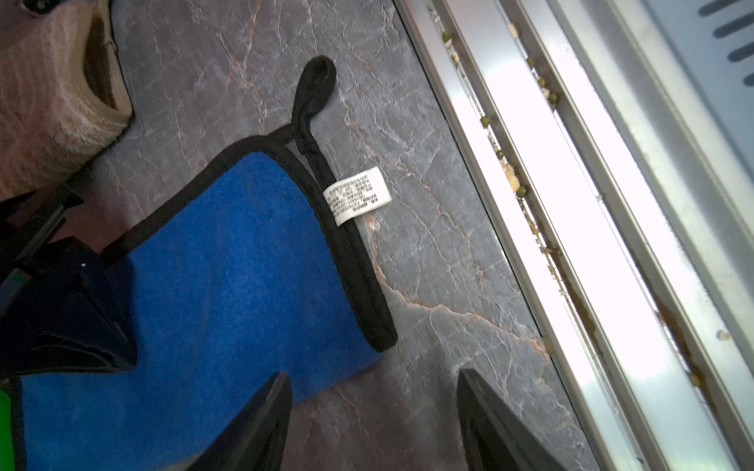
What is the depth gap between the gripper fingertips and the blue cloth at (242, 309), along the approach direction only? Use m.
The blue cloth at (242, 309) lies ahead of the gripper tips, along the gripper axis, by 0.060 m.
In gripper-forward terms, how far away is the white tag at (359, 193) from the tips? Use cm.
The forward distance from the fingertips along the gripper's axis to the white tag at (359, 193) is 7.7 cm.
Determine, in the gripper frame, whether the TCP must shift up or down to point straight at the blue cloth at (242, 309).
In the gripper frame, pointing straight at the blue cloth at (242, 309) requires the gripper to move down.
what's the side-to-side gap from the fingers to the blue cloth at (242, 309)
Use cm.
The side offset from the fingertips to the blue cloth at (242, 309) works out to 8.0 cm left.
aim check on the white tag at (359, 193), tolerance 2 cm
No
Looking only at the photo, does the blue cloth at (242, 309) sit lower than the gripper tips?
No.
